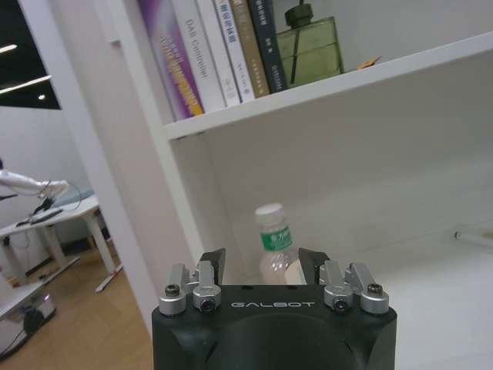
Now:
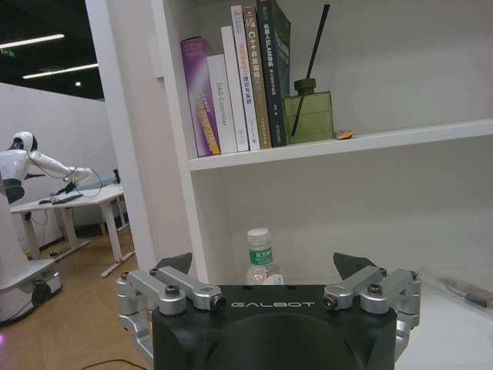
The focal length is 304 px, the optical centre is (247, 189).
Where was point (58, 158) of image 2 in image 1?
[27, 174]
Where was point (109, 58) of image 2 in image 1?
[47, 26]
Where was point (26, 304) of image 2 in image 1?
[18, 335]
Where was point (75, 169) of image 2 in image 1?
[49, 183]
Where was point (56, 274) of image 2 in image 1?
[47, 297]
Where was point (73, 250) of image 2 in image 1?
[63, 270]
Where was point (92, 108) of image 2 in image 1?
[60, 118]
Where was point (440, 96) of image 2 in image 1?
[458, 16]
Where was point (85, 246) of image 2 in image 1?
[75, 263]
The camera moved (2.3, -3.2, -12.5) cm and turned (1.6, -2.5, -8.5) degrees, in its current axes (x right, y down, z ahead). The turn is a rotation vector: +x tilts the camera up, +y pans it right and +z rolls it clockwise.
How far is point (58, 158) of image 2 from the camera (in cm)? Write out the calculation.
In image 1: (27, 174)
Lens distortion: small
Without the rotation = (27, 174) rotated by (-1.6, 2.5, 8.5) degrees = (51, 152)
Disparity in x = 51 - 58 = -7 px, too small to triangulate
Estimated depth ≈ 427.8 cm
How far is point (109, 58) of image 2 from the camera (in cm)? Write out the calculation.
In image 1: (47, 26)
Lens distortion: small
Without the rotation = (47, 26) rotated by (-1.6, 2.5, 8.5) degrees = (93, 15)
Disparity in y = 15 - 58 = -43 px
Pixels from centre = 15 - 189 = -174 px
Depth = (focal length · move down - pixels from centre · move ahead) / disparity = (304 · (-3.2) - (-174) · (-12.5)) / (-43) = (-972.8 - 2175) / (-43) = -3147.8 / (-43) = 73.2 cm
